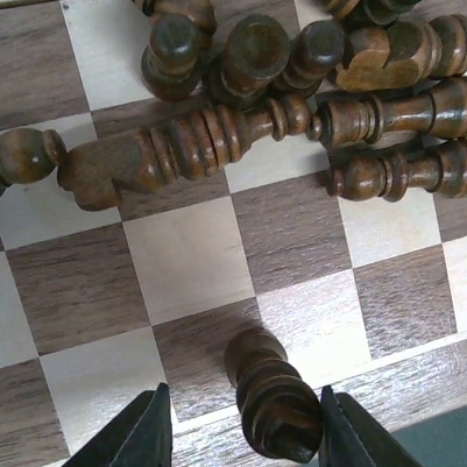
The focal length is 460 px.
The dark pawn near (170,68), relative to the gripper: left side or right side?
left
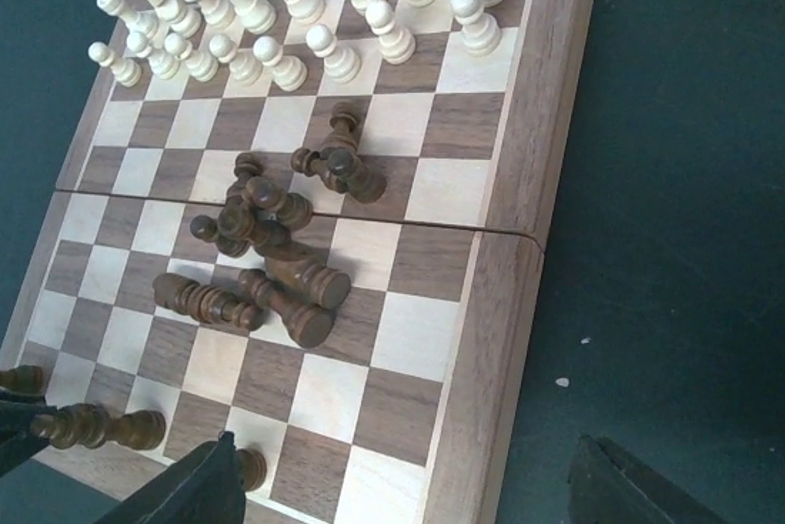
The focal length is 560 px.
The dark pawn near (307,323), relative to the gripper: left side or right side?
left
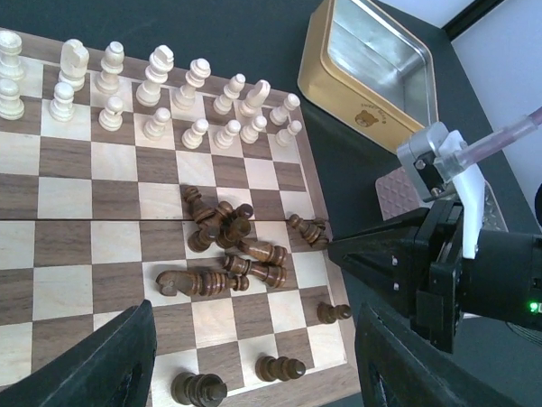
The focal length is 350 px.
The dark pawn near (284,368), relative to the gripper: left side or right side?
right
